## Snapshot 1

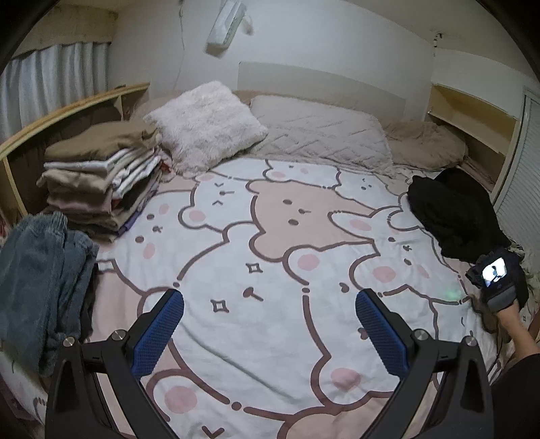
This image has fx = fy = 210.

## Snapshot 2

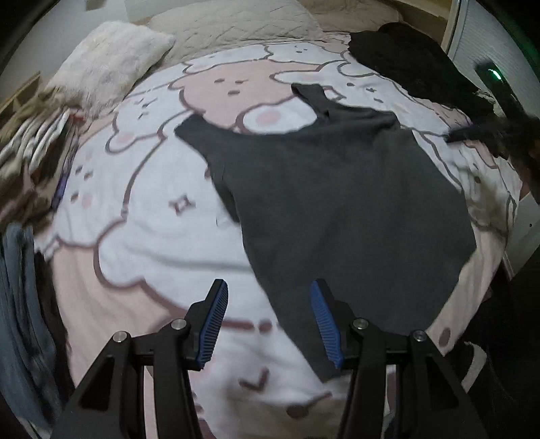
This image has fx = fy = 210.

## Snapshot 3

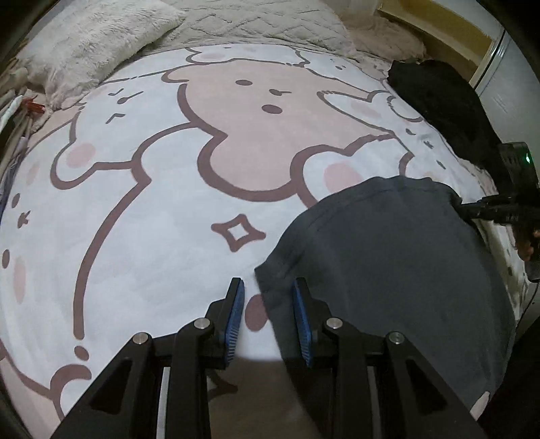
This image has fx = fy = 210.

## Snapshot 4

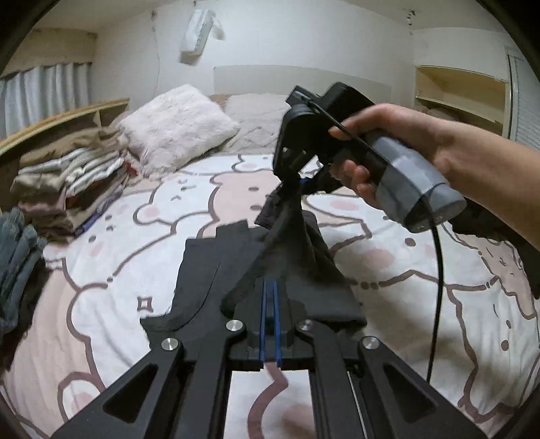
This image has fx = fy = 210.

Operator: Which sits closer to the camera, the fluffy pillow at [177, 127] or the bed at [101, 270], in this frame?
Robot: bed
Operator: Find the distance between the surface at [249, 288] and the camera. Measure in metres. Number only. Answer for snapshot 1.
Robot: 0.353
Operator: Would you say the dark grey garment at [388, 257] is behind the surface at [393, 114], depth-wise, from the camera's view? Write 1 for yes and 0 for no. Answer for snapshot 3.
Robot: 0
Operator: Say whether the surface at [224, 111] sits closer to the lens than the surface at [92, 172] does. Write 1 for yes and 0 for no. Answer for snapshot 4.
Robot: 0
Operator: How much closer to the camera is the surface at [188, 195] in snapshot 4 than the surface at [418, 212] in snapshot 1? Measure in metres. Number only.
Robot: 0.095
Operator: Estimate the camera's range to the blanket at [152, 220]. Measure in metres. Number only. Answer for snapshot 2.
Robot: 0.226
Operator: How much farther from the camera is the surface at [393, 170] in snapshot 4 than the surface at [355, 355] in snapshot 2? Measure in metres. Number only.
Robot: 0.048
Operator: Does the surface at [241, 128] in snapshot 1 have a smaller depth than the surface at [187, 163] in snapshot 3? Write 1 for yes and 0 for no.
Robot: 0
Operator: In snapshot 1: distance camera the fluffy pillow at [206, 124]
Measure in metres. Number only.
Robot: 0.627
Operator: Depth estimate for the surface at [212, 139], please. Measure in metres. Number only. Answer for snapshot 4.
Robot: 0.655
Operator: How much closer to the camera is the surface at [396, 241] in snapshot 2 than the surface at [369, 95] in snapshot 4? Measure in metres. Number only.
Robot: 0.830
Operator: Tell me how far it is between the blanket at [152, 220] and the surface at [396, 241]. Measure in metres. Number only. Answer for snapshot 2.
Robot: 0.281
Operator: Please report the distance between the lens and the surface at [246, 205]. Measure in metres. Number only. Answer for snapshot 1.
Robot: 0.541
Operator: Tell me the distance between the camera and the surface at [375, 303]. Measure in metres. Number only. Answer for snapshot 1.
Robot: 0.095
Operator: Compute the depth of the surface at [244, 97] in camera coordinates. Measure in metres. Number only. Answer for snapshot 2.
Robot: 0.332
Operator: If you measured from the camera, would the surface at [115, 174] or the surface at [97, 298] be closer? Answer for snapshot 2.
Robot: surface at [97, 298]
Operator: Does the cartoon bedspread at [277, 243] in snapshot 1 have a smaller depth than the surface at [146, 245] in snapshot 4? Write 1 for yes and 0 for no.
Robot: 0
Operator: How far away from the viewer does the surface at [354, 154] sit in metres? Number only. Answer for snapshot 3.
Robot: 0.202
